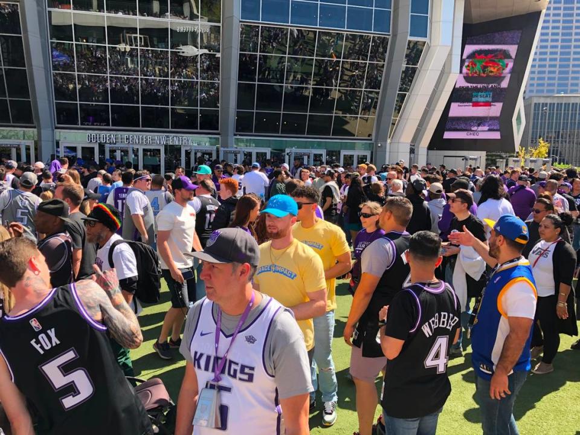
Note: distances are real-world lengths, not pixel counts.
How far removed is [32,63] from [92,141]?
5091mm

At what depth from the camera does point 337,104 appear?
31.2m

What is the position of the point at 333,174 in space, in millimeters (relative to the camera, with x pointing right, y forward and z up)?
(1174, 12258, 1158)

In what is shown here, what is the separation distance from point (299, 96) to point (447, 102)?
66.6 ft

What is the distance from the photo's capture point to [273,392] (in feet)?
7.00

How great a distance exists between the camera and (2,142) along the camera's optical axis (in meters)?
26.7

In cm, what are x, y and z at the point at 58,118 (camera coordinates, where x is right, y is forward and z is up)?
(-1385, 2734, 591)

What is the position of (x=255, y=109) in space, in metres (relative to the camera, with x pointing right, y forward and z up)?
(-2.27, 29.88, 7.09)

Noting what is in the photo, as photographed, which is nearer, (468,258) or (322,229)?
(322,229)

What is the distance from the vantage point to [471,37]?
1724 inches

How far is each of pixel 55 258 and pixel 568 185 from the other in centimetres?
1087

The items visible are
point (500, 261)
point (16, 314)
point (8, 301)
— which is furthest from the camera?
point (500, 261)

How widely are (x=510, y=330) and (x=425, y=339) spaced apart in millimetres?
679

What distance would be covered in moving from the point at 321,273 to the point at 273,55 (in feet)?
88.3

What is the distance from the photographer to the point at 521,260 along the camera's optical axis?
11.0 ft

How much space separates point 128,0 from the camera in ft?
85.8

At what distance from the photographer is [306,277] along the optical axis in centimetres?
358

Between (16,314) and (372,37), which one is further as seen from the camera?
(372,37)

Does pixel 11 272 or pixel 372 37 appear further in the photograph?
pixel 372 37

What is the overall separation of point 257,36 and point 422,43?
35.7 ft

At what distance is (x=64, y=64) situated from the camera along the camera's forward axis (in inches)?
1039

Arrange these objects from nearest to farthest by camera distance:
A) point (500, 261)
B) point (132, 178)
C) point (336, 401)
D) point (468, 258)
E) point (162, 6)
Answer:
point (500, 261) < point (336, 401) < point (468, 258) < point (132, 178) < point (162, 6)

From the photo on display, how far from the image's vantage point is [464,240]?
3834 millimetres
